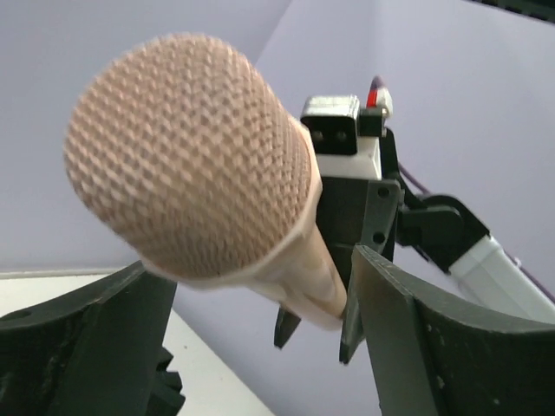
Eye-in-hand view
### At what distance from the camera does the spot at pixel [385, 256] appear?
As far as I can tell, the spot at pixel [385, 256] is 23.3 centimeters from the camera.

### What's the range from the camera to the spot at pixel [457, 72]?
From the viewpoint of this photo, the spot at pixel [457, 72] is 67.7 centimeters away.

### For this image, determine the depth of the spot at pixel [409, 60].
The range from the camera to the spot at pixel [409, 60] is 71.6 centimeters.

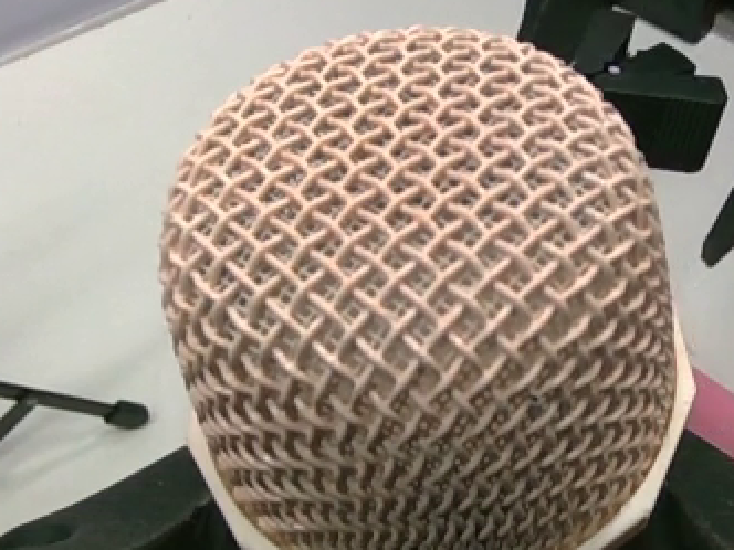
### At what distance from the camera does the spot at pixel [206, 431] appear?
As far as I can tell, the spot at pixel [206, 431] is 8.0 centimeters from the camera.

### What's the range from the camera to the spot at pixel [547, 87]?
From the viewpoint of this photo, the spot at pixel [547, 87] is 7.7 centimeters away.

### For this image, determine the depth of the spot at pixel [43, 325].
The range from the camera to the spot at pixel [43, 325] is 56.0 centimeters.

